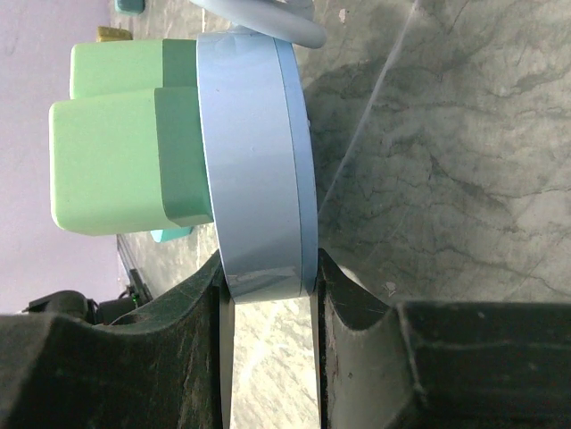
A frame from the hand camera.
the green plugs at (111,152) distance from lens (cm) ... 9.8
the surface at (387,282) distance to camera (cm) ... 13.3
real distance the green plugs at (111,152) to the surface at (542,264) (cm) ... 11.9
direct distance the surface at (258,270)–the surface at (447,213) (cm) ... 6.1
distance the surface at (387,282) to the surface at (528,182) (cm) ... 6.1
spatial distance the surface at (124,276) to the surface at (104,121) (cm) ... 74.9
the surface at (124,276) camera range (cm) ... 76.0
the surface at (447,213) depth (cm) ... 10.9
